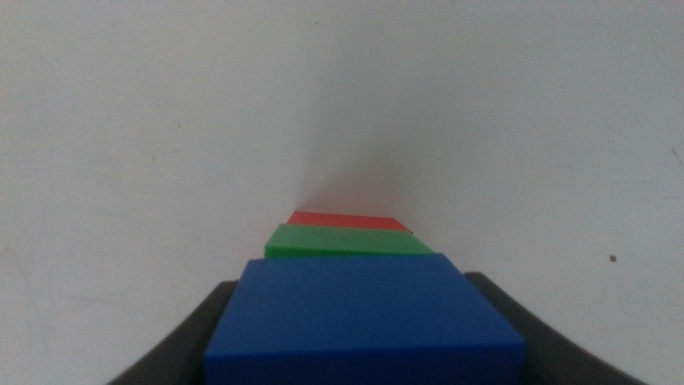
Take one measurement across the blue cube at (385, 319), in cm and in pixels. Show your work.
Physical size ≈ 5.5 cm
Edges: (221, 319), (503, 319)
Apparent size = 503 - 221 = 282 px
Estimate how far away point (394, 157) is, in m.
0.248
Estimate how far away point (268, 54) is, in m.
0.241
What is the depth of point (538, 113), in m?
0.253
